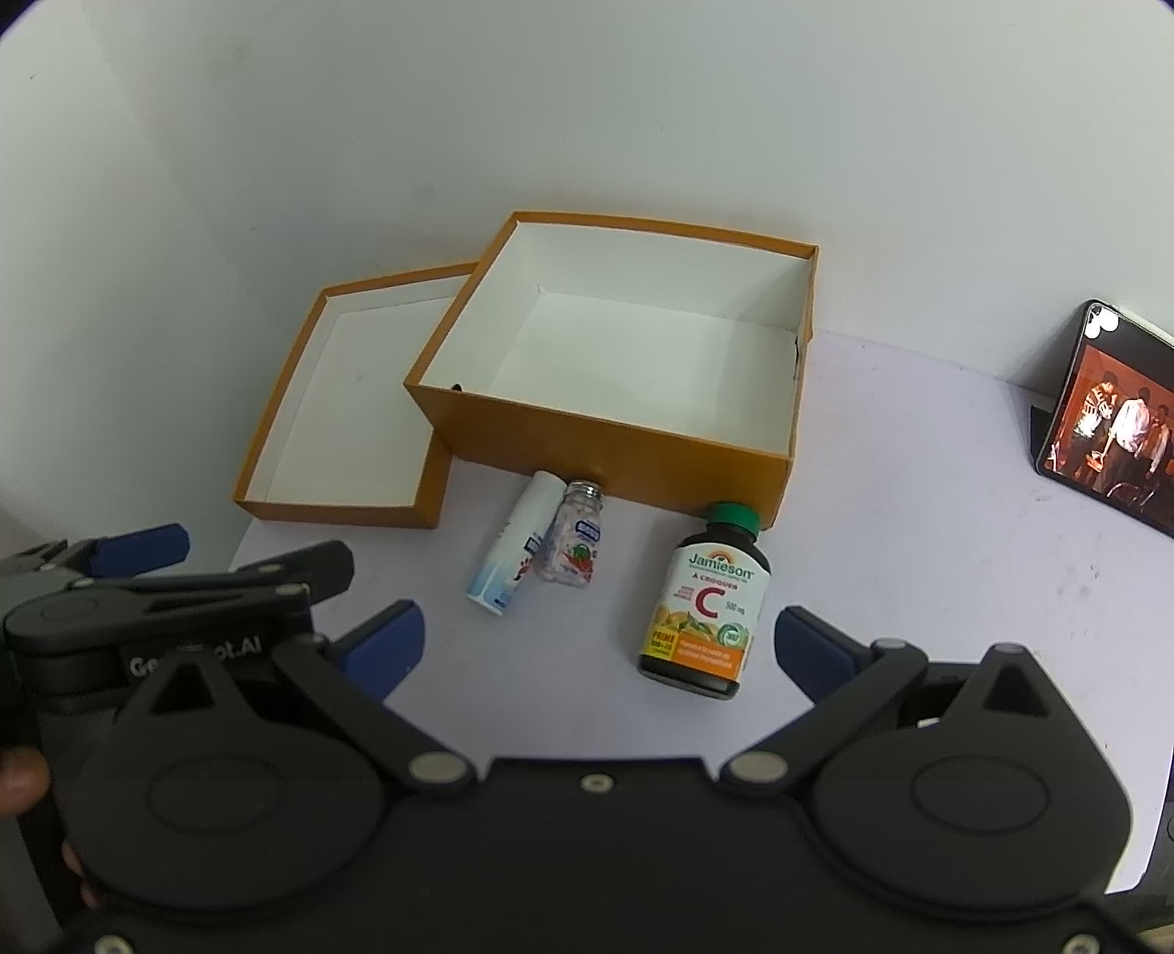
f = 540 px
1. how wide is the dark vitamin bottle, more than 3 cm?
Yes.
